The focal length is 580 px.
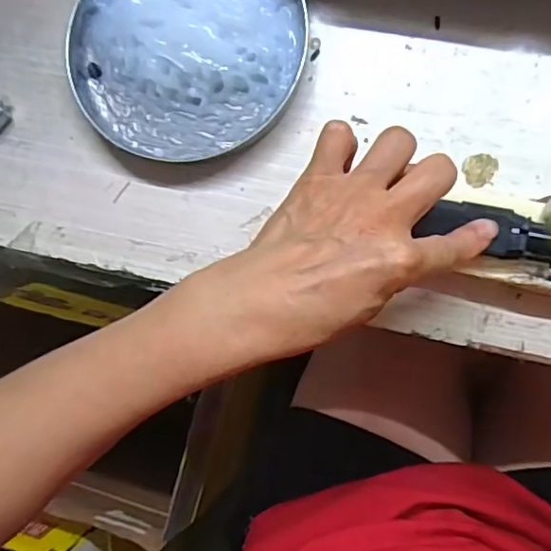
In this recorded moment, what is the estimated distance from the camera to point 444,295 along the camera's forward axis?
323 millimetres

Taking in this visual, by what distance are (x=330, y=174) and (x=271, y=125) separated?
0.337 ft

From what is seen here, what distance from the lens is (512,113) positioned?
32.1cm

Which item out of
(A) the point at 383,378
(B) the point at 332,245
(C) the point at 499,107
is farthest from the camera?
(A) the point at 383,378

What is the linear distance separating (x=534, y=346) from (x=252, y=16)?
0.248 meters

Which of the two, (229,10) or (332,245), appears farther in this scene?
(229,10)

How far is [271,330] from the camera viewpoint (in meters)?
0.239

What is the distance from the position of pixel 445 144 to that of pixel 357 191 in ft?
0.351

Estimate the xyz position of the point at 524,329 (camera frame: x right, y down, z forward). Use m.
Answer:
(0.138, 0.030, 0.314)

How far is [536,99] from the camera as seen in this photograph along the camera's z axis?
0.320m

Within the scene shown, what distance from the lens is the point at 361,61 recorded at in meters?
0.344

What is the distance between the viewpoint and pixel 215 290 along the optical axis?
24.8 centimetres

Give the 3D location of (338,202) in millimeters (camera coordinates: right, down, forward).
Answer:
(28, -32, 251)

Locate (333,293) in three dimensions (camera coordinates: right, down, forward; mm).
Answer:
(24, 7, 236)

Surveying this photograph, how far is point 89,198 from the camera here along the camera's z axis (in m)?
0.369

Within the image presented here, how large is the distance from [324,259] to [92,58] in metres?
0.229

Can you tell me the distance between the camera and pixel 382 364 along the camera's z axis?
0.471 meters

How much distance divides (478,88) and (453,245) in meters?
0.115

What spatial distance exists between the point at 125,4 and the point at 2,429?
0.811ft

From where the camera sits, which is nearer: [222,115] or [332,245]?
[332,245]

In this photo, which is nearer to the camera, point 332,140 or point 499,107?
point 332,140

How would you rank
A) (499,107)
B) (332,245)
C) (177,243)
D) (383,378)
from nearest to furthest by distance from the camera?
(332,245) → (499,107) → (177,243) → (383,378)

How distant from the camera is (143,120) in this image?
1.203ft
